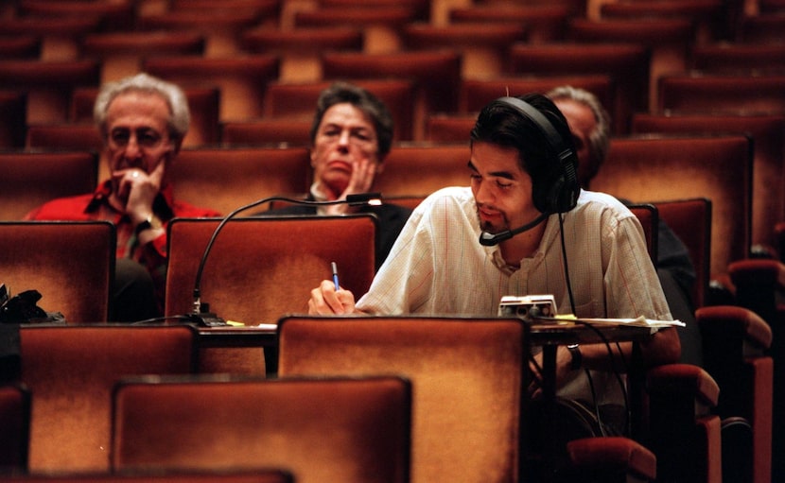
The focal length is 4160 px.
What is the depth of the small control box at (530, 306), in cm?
1009.8
